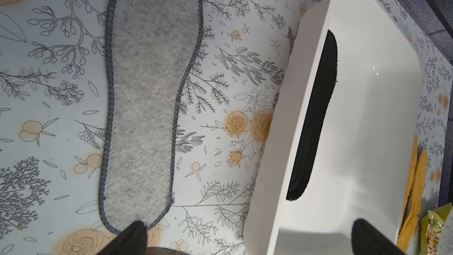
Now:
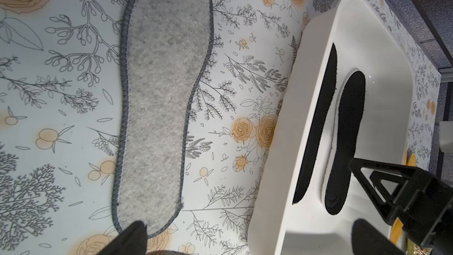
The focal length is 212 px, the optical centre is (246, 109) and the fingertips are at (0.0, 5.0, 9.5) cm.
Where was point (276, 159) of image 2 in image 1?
[271, 153]
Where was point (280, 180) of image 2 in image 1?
[274, 175]
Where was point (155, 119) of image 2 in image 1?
[143, 111]
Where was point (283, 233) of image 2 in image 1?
[277, 231]
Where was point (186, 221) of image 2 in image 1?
[177, 217]
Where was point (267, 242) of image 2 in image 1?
[260, 240]
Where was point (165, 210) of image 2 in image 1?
[155, 205]
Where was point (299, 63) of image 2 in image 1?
[294, 54]
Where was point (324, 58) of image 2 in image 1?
[319, 45]
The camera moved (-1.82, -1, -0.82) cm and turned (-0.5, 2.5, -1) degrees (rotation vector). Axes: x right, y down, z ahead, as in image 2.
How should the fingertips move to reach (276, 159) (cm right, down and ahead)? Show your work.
In image 1: (271, 153)
Lens distortion: small
Without the rotation = (271, 153) rotated by (0.5, -2.5, 1) degrees = (261, 151)
Disparity in x = 261 - 276 = -15 px
Pixels from centre = 261 - 246 = 15 px
Depth = (focal length × move right - pixels from centre × move ahead) / disparity = (212 × (-1.82) - 15 × (-0.82)) / (-15) = (-385.84 - (-12.3)) / (-15) = -373.54 / (-15) = 24.9 cm
Right of the camera ≈ 3.6 cm
Down from the camera ≈ 5.5 cm
Offset = (right, down, depth) - fingertips = (3.6, 5.5, 24.9) - (0.0, 5.0, 9.5) = (3.6, 0.5, 15.4) cm
If I closed now, would that point be between the fingertips? no
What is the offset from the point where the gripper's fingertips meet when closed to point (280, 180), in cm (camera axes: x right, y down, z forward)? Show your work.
In image 1: (274, 175)
Lens distortion: small
Without the rotation = (274, 175) rotated by (0.5, -2.5, 1) degrees = (263, 173)
Disparity in x = 263 - 280 = -17 px
Pixels from centre = 263 - 246 = 17 px
Depth = (focal length × move right - pixels from centre × move ahead) / disparity = (212 × (-1.82) - 17 × (-0.82)) / (-17) = (-385.84 - (-13.94)) / (-17) = -371.9 / (-17) = 21.9 cm
Right of the camera ≈ 3.5 cm
Down from the camera ≈ 6.9 cm
Offset = (right, down, depth) - fingertips = (3.5, 6.9, 21.9) - (0.0, 5.0, 9.5) = (3.5, 1.9, 12.4) cm
If I closed now, would that point be between the fingertips? no
